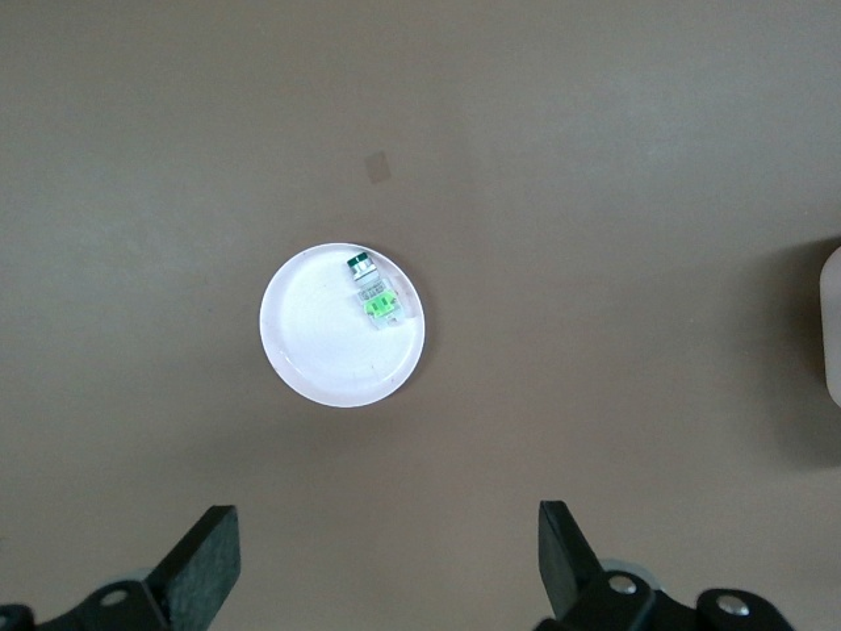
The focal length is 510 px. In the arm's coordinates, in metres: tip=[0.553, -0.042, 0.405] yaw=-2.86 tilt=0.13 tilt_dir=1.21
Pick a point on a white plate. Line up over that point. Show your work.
White plate: pixel (325, 349)
Going straight down, the gripper lands at: (443, 307)
Error right in the picture ≈ -0.135 m
Error up in the picture ≈ -0.046 m
Picture right, in the arm's axes = (cos(yaw), sin(yaw)) = (cos(-2.86), sin(-2.86)) = (-0.961, -0.278)
Picture up, in the arm's axes = (-sin(yaw), cos(yaw)) = (0.278, -0.961)
Move = error right × picture right + error up × picture up = -0.135 × (-0.961, -0.278) + (-0.046) × (0.278, -0.961) = (0.117, 0.082) m
New position = tip + move = (0.553, -0.042) + (0.117, 0.082) = (0.670, 0.040) m
Distance to move = √(0.117² + 0.082²) = 0.143 m
Lined up before moving (within 0.02 m)? 0.143 ≥ 0.02, so no
